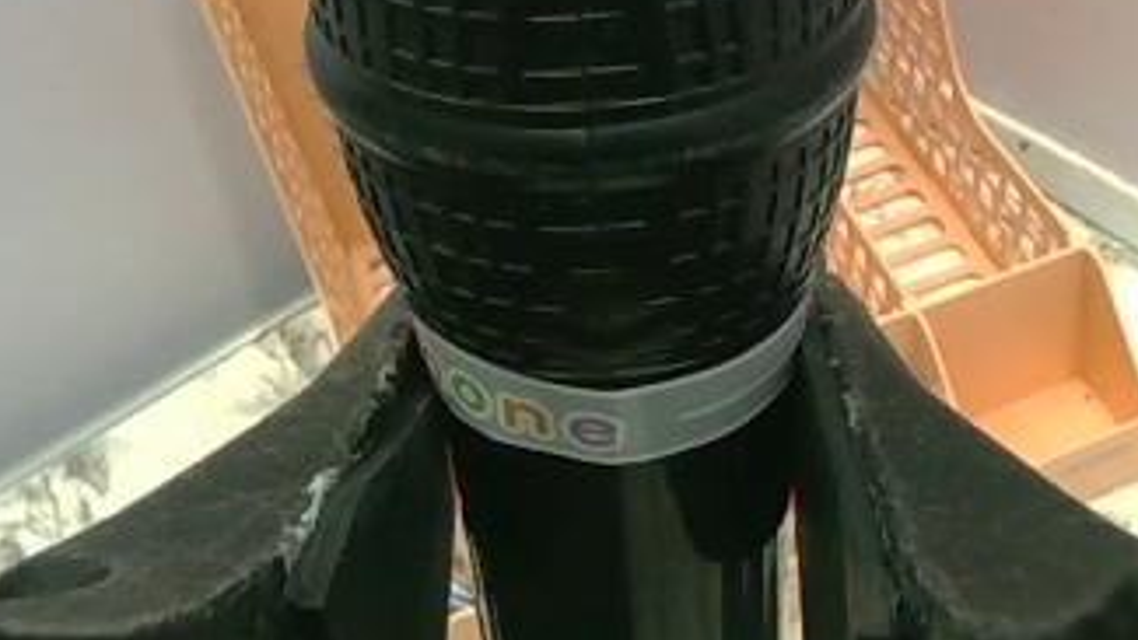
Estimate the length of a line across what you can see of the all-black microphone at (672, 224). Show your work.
Actual size: about 3.7 cm
Edge pixels: (382, 245), (832, 213)
Apparent size = sqrt((832 - 382)^2 + (245 - 213)^2) = 451 px
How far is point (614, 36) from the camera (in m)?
0.094
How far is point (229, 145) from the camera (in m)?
0.757
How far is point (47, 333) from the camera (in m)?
0.740
